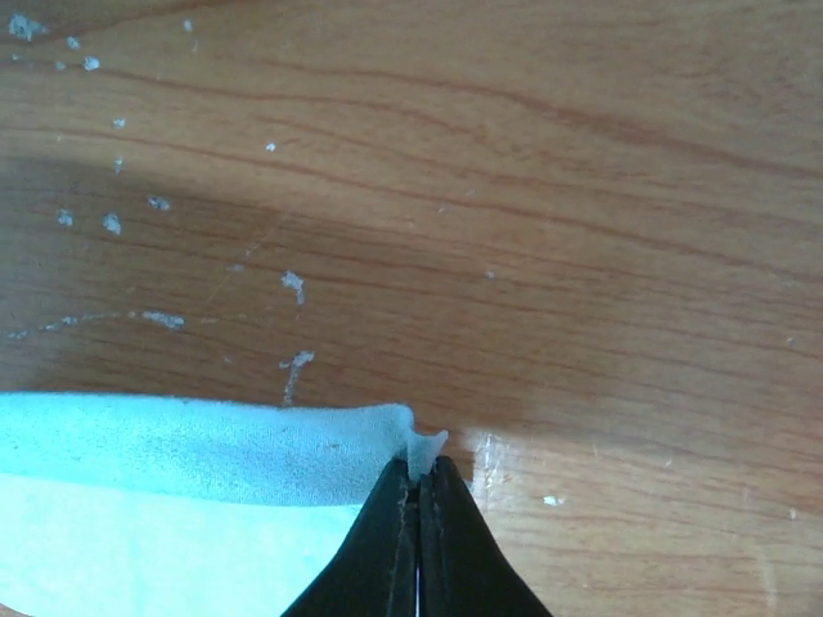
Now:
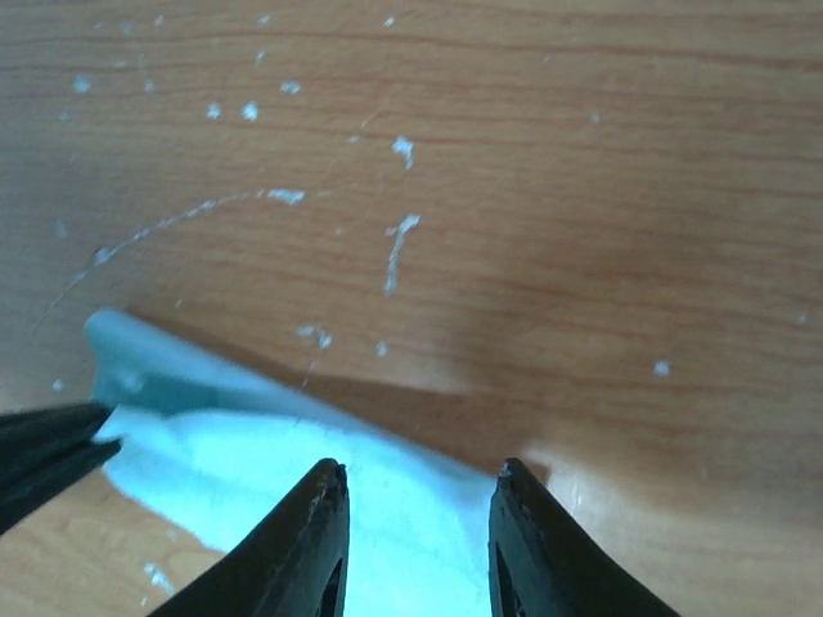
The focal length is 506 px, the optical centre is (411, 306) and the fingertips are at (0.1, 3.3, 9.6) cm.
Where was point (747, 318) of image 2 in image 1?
[623, 461]
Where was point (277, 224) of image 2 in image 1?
[155, 348]
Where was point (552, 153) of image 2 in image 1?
[449, 304]
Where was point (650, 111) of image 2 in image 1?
[542, 273]
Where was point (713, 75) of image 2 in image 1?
[599, 246]
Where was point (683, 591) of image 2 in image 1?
out of view
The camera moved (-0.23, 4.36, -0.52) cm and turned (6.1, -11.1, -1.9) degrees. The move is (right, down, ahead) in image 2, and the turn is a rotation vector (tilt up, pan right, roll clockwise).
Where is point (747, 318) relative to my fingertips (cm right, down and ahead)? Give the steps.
In image 1: (623, 461)
Lens distortion: small
With the camera's turn undone = (623, 461) rotated by (-6.1, 11.1, 1.9) degrees = (756, 554)
Shift in y = 554 - 318 = 236 px
Pixels from centre = 554 - 306 = 248 px
Depth = (focal length · move down - pixels from centre · move ahead) / shift = (506 · 4.36 - 248 · (-0.52)) / 236 = (2206.16 - (-128.96)) / 236 = 2335.12 / 236 = 9.9 cm
Right of the camera = (x - centre x) · depth / focal length = (747 - 411) · 9.9 / 506 = 6.6 cm
Down from the camera = (y - centre y) · depth / focal length = (318 - 306) · 9.9 / 506 = 0.2 cm
Offset = (right, down, depth) - fingertips = (6.6, 0.2, 9.9) - (0.1, 3.3, 9.6) = (6.5, -3.1, 0.3) cm
Between the fingers? no
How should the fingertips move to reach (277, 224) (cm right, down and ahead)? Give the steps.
In image 1: (155, 348)
Lens distortion: small
With the camera's turn undone = (155, 348) rotated by (-6.1, 11.1, 1.9) degrees = (264, 391)
Shift in y = 391 - 224 = 167 px
Pixels from centre = 391 - 306 = 85 px
Depth = (focal length · move down - pixels from centre · move ahead) / shift = (506 · 4.36 - 85 · (-0.52)) / 167 = (2206.16 - (-44.2)) / 167 = 2250.36 / 167 = 13.5 cm
Right of the camera = (x - centre x) · depth / focal length = (277 - 411) · 13.5 / 506 = -3.6 cm
Down from the camera = (y - centre y) · depth / focal length = (224 - 306) · 13.5 / 506 = -2.2 cm
Offset = (right, down, depth) - fingertips = (-3.6, -2.2, 13.5) - (0.1, 3.3, 9.6) = (-3.7, -5.5, 3.9) cm
Between the fingers? no
